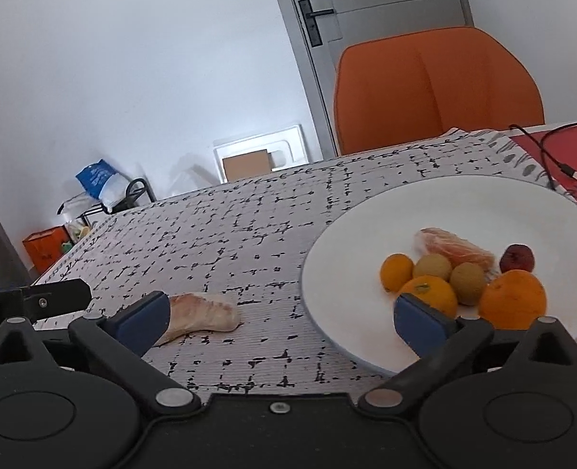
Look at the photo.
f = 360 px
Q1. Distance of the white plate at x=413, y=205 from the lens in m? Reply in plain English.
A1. That's 0.283m.

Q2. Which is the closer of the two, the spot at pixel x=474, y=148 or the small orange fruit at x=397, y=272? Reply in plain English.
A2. Closer: the small orange fruit at x=397, y=272

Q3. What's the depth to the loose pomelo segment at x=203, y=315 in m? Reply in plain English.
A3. That's 0.262m.

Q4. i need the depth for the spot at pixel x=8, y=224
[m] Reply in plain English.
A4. 2.200m.

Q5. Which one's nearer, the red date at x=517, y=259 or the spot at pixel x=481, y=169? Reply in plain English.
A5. The red date at x=517, y=259 is nearer the lens.

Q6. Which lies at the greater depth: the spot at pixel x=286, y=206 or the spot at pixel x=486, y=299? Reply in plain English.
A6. That would be the spot at pixel x=286, y=206.

